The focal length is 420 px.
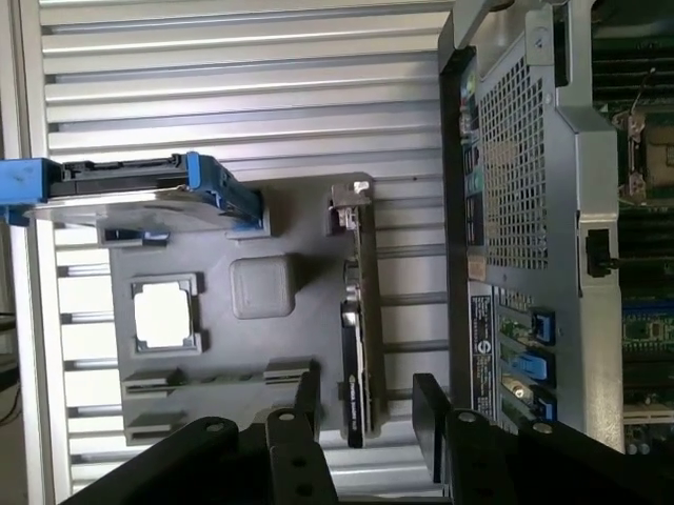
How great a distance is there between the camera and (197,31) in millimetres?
340

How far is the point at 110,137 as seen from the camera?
1.129 ft

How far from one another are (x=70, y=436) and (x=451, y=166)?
38.8cm

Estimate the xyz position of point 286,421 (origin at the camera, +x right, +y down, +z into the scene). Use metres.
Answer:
(-0.012, 0.041, 0.103)

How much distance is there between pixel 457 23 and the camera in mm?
272

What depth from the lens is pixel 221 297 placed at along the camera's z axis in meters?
0.33

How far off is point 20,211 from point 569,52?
0.881ft

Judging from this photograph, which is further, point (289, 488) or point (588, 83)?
point (588, 83)

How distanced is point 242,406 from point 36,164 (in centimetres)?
22.2

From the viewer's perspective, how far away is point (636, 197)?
12.33 inches

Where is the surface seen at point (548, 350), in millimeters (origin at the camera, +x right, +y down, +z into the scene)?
(102, 45, 198)

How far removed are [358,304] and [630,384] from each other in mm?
230

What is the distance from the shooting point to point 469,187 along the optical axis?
31.2cm

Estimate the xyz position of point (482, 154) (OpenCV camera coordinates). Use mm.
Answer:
(100, -70, 280)

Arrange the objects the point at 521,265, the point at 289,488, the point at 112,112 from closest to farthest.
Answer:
the point at 289,488 → the point at 521,265 → the point at 112,112

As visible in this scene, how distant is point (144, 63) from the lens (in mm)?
342

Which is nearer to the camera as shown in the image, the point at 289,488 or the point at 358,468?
the point at 289,488

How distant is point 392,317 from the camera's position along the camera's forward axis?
34.3 cm

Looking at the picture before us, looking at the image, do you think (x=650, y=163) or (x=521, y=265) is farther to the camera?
(x=650, y=163)

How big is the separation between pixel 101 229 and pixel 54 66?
0.535 ft

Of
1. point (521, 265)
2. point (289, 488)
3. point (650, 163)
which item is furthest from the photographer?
point (650, 163)

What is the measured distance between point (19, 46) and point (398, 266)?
0.37 m

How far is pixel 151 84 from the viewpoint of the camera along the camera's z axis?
34.2 cm
